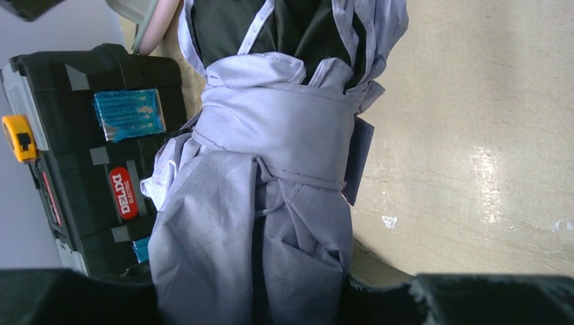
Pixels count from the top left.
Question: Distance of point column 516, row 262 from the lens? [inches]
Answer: 10.4 inches

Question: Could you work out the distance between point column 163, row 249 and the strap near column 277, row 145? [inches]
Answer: 1.4 inches

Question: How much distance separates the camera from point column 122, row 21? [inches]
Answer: 23.3 inches

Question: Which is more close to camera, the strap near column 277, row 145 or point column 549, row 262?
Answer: The strap near column 277, row 145

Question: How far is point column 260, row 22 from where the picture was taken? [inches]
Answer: 2.8 inches

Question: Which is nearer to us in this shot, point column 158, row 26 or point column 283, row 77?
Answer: Point column 283, row 77

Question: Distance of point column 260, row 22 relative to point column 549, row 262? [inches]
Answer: 12.4 inches

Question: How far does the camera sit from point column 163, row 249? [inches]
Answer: 2.5 inches

